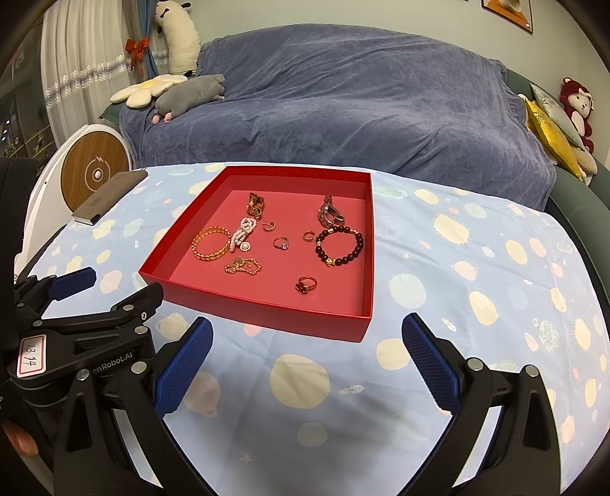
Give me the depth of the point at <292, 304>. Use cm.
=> 23.8
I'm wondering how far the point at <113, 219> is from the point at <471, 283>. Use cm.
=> 63.8
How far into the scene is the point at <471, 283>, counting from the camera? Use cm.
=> 24.1
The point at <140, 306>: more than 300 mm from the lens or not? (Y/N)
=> N.
